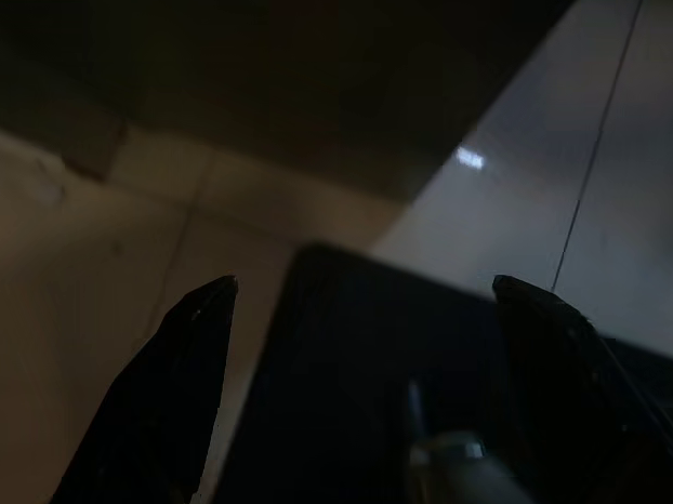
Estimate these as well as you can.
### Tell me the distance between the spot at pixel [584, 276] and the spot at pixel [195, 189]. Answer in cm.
Looks like 65.2 centimeters.

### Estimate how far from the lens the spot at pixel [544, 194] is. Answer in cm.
That's 69.0 centimeters.

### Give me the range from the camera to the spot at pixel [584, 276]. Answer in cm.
It's roughly 67.8 centimeters from the lens.

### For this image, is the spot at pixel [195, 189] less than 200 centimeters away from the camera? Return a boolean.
True

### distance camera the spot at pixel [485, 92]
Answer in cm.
Estimated at 28.7 centimeters.

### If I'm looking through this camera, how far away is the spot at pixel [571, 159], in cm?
It's about 69.2 centimeters away.

